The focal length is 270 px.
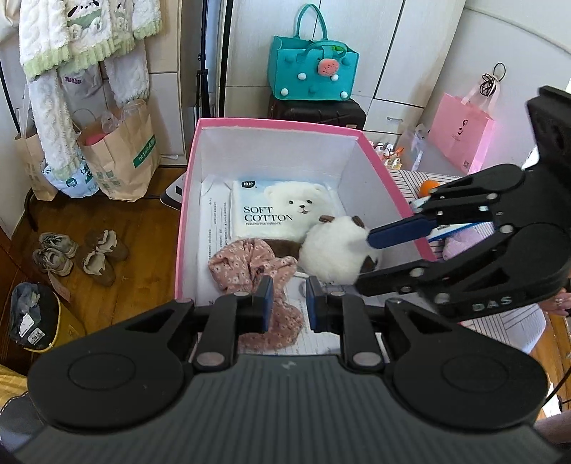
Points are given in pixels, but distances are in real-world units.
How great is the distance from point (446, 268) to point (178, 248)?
0.165m

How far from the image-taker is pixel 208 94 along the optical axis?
44.29 inches

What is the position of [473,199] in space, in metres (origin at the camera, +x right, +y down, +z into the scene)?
(0.132, -0.015, 0.156)

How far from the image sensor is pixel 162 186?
3.902ft

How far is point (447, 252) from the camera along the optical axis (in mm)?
327

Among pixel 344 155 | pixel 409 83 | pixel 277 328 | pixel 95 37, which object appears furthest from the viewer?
pixel 409 83

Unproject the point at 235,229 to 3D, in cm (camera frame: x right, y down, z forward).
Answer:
(-5.8, 1.1, 29.5)

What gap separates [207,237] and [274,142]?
0.139 m

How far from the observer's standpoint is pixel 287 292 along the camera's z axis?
27.5cm

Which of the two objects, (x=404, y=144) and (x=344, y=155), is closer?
(x=344, y=155)

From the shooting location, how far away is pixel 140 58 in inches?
30.49

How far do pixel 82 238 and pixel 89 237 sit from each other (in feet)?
0.238

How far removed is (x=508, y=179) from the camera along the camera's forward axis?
0.144 m

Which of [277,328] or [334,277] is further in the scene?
[334,277]

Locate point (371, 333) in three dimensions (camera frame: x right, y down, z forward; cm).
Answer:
(2.6, 3.5, 7.4)

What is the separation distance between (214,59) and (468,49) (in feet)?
3.848

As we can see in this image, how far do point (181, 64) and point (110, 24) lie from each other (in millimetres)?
475

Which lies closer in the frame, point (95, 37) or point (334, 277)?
point (334, 277)

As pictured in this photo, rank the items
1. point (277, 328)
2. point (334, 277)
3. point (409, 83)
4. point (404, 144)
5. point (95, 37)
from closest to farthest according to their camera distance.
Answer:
point (277, 328) → point (334, 277) → point (95, 37) → point (409, 83) → point (404, 144)

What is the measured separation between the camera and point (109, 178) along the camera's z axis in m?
0.809

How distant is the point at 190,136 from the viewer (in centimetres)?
126.5

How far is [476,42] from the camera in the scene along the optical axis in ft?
2.493

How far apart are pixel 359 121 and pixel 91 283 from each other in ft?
4.050
